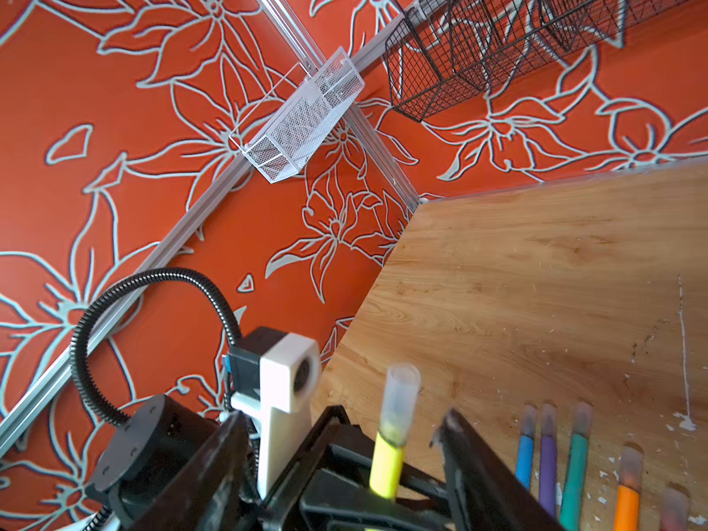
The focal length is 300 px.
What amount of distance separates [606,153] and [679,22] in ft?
0.627

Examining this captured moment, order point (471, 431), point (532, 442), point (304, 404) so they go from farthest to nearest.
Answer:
point (532, 442) → point (304, 404) → point (471, 431)

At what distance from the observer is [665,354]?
349 mm

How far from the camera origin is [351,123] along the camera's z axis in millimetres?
780

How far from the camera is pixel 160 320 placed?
21.82 inches

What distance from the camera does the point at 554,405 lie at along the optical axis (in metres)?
0.387

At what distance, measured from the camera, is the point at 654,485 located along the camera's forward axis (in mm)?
301

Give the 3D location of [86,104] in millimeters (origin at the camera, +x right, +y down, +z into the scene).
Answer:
(-449, -253, 475)

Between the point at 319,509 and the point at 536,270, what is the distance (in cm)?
49.3

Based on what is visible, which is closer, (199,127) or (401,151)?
(199,127)

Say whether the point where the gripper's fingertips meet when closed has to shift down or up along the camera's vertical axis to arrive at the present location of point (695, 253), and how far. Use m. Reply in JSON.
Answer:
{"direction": "up", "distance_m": 0.062}

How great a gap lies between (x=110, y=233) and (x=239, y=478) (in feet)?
1.906

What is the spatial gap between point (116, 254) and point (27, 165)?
0.169 meters

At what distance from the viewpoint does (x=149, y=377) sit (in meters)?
0.548

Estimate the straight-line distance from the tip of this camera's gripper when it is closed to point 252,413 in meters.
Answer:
0.099

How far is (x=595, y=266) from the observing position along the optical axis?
0.455 meters

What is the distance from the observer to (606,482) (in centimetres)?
32.2

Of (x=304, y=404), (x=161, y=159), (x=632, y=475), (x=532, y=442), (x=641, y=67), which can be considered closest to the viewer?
(x=304, y=404)

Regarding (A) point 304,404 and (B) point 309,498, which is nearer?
(B) point 309,498

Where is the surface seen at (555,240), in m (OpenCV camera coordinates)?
(0.347, -0.041, 0.526)

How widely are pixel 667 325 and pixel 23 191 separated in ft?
2.943

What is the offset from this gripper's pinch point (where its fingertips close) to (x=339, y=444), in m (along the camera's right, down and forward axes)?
(-0.005, 0.059, 0.098)

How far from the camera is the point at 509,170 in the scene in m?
0.668

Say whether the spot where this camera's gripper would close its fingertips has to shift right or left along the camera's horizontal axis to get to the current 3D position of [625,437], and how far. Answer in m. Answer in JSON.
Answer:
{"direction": "right", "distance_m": 0.292}

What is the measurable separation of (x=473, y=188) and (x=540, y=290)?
1.167 feet

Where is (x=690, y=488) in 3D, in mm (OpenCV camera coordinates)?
(305, 189, 287)

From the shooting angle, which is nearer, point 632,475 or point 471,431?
point 471,431
